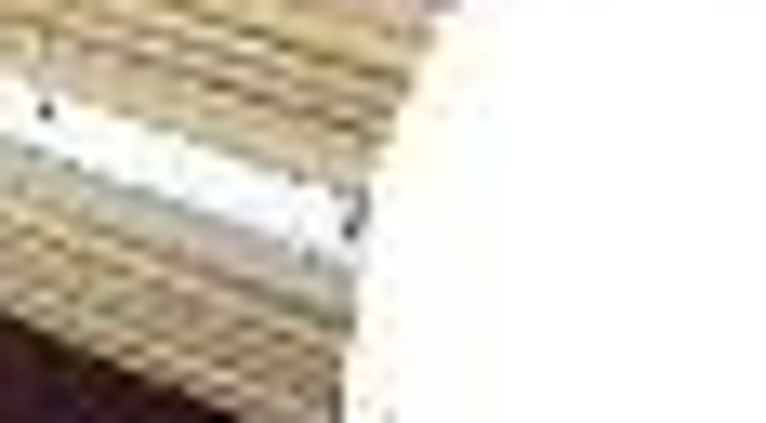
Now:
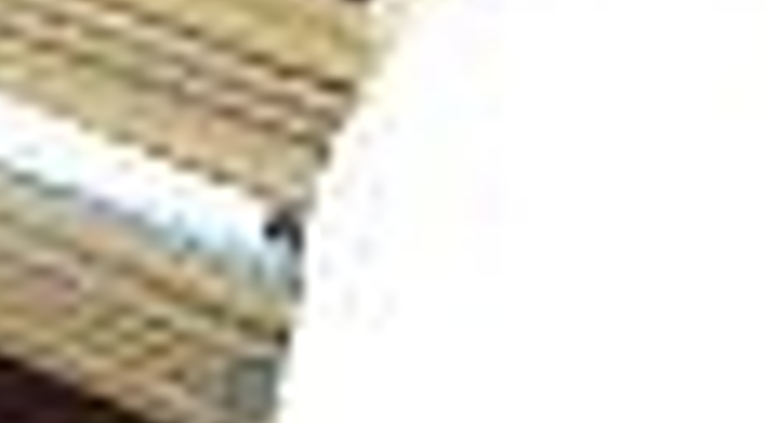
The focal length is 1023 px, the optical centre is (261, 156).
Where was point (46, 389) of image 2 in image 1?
[140, 391]
